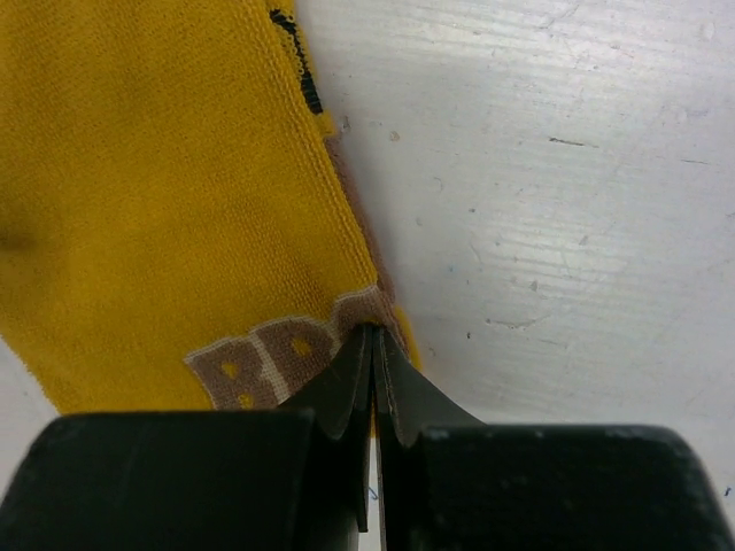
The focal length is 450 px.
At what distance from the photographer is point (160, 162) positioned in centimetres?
12.7

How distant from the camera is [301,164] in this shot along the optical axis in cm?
12.3

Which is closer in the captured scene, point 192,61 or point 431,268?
point 192,61

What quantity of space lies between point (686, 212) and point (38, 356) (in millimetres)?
208

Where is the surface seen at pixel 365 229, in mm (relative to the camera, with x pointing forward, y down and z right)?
(139, -17, -3)

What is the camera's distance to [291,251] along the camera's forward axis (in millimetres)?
132

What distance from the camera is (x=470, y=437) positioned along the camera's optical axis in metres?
0.033

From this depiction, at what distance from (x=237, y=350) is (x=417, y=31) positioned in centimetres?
10.8

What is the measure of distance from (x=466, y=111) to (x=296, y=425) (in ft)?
0.367

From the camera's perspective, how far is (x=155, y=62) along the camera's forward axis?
0.117 metres

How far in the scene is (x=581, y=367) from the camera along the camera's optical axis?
0.150 meters

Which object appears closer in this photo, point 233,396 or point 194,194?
point 194,194

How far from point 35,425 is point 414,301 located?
6.85 inches

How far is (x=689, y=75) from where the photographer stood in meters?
0.115

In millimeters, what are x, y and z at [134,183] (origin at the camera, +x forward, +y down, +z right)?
(130, -29, -70)

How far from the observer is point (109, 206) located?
134mm

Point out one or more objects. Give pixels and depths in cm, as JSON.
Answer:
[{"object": "small dark tag", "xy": [310, 92], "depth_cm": 12.1}]
